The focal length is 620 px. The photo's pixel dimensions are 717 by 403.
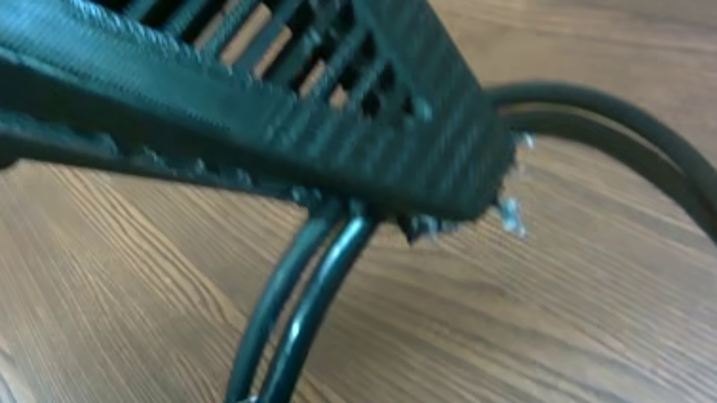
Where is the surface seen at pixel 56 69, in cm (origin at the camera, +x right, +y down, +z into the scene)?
(-3.3, -1.5, 6.5)

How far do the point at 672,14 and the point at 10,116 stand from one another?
0.51 metres

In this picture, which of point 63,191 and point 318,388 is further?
point 63,191

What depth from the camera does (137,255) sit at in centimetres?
51.4

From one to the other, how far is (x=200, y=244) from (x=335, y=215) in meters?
0.42

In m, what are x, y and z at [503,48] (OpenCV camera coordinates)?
(0.118, -0.127, 0.535)

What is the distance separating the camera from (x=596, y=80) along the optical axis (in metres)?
0.48

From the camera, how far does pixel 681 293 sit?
360 mm

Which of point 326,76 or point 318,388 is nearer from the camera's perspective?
point 326,76

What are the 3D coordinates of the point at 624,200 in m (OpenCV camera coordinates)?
(0.165, 0.000, 0.409)

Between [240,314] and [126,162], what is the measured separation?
367mm

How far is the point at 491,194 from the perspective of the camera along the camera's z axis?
90mm

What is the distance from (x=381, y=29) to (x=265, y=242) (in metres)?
0.41

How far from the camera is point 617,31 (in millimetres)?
505

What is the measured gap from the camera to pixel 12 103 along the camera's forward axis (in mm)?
73

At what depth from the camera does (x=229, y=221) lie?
50.4 cm

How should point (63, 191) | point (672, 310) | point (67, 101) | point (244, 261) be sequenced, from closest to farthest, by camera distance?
point (67, 101), point (672, 310), point (244, 261), point (63, 191)

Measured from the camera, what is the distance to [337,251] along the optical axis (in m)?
0.10

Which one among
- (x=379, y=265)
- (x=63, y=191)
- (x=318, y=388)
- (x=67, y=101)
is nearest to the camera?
(x=67, y=101)

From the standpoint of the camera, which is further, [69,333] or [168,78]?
[69,333]

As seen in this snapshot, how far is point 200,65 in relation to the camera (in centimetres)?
7.3

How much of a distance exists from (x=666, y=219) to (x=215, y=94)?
37.7 cm

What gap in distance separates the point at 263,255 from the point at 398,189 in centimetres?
39.7
